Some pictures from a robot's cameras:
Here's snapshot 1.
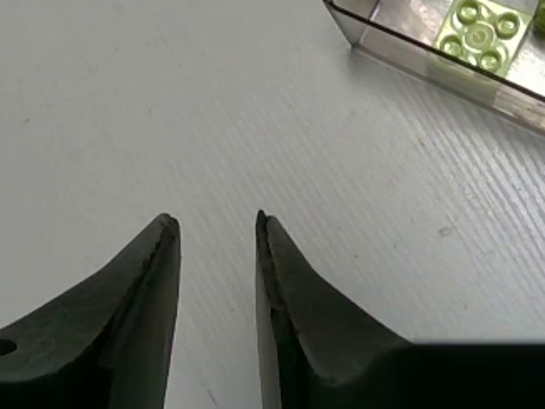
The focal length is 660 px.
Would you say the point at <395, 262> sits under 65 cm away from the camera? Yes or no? Yes.
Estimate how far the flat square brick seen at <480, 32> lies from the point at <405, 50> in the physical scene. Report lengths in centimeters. 3.6 cm.
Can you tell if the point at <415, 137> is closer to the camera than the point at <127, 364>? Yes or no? No.
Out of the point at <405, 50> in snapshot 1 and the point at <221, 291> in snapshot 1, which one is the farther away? The point at <221, 291> in snapshot 1.
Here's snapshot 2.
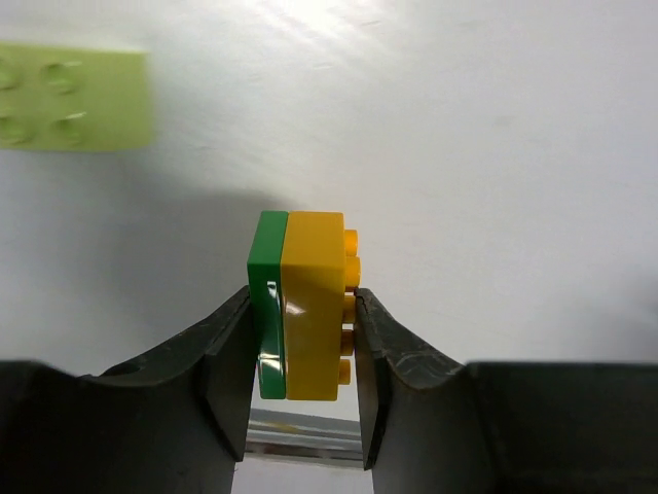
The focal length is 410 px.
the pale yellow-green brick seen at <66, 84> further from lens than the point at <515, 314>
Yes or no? No.
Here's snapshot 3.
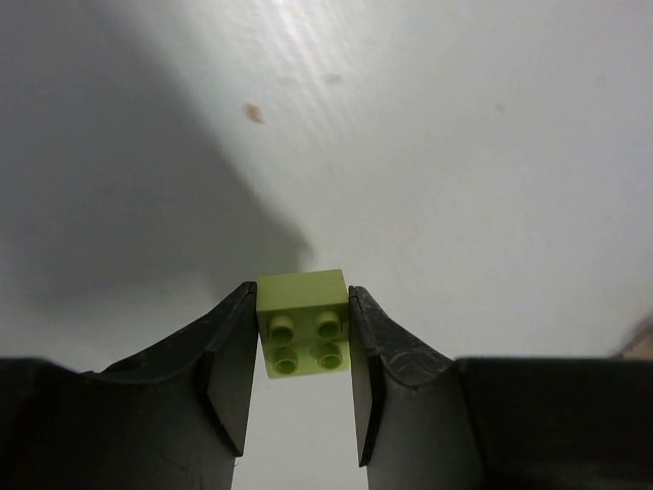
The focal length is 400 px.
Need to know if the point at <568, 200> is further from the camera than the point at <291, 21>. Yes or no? Yes.
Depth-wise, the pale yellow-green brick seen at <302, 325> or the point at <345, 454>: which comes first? The pale yellow-green brick seen at <302, 325>.
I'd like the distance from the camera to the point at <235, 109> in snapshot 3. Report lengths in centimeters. 13.1 cm.
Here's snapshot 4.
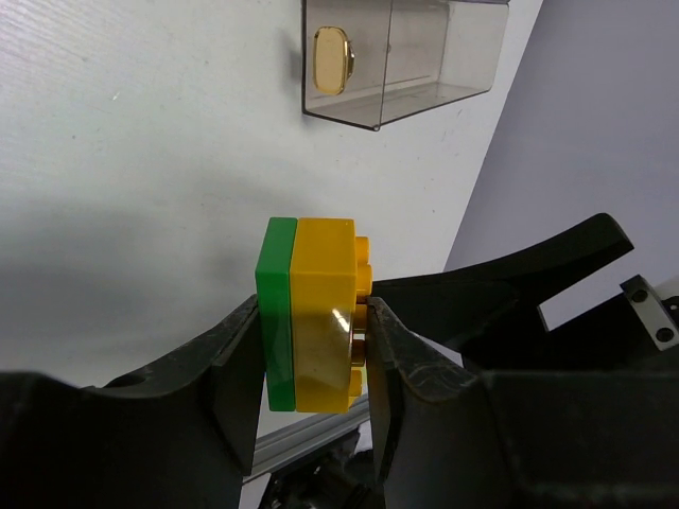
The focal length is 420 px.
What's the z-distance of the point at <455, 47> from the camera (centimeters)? 43.1 cm.
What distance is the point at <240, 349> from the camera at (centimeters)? 10.2 cm.
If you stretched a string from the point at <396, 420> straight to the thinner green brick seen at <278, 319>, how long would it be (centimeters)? 5.8 cm.
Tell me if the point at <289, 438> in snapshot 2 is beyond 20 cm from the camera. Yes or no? Yes.
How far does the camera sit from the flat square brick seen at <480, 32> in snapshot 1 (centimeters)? 26.5 cm.
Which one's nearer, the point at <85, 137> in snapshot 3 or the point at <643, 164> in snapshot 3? The point at <85, 137> in snapshot 3.
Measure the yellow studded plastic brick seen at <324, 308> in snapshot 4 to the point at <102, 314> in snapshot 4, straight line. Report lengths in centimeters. 16.8 cm.
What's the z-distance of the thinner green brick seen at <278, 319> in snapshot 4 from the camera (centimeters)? 12.6 cm.
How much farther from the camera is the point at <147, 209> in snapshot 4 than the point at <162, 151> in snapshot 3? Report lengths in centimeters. 10.2 cm.
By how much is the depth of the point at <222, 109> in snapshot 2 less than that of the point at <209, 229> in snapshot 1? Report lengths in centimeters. 15.3 cm.
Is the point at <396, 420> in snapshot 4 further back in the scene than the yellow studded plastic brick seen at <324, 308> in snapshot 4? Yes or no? No.
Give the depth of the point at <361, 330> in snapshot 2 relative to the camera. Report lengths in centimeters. 11.5 cm.
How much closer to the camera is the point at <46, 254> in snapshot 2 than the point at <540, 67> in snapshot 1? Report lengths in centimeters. 11.1 cm.
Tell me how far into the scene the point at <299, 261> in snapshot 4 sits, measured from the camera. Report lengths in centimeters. 12.2 cm.
